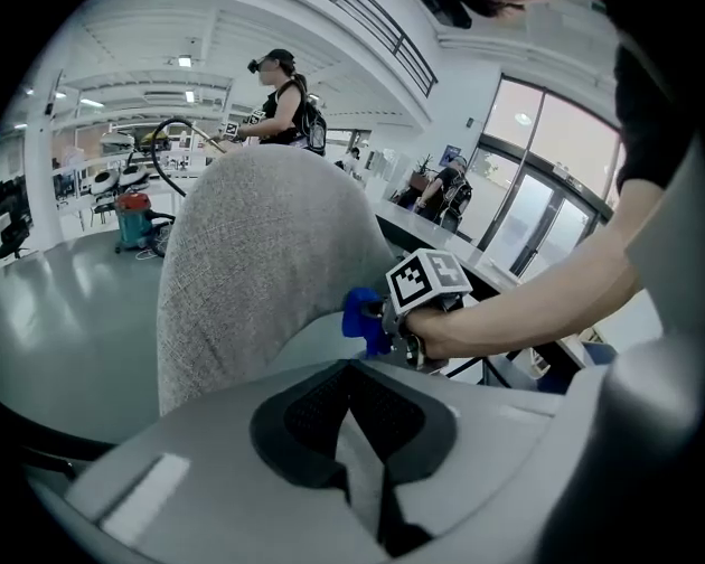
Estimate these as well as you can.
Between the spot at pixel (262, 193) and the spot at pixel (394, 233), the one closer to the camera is the spot at pixel (262, 193).
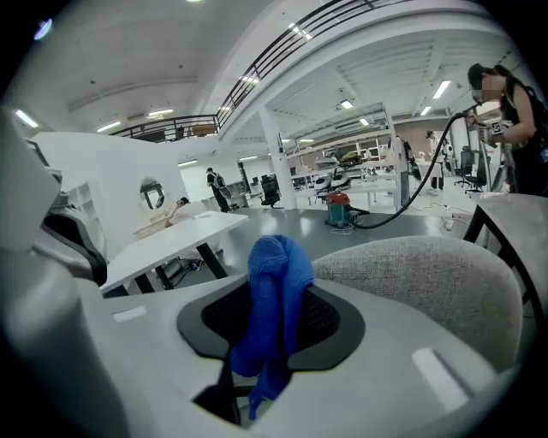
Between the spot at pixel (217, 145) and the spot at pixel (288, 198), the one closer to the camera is the spot at pixel (288, 198).
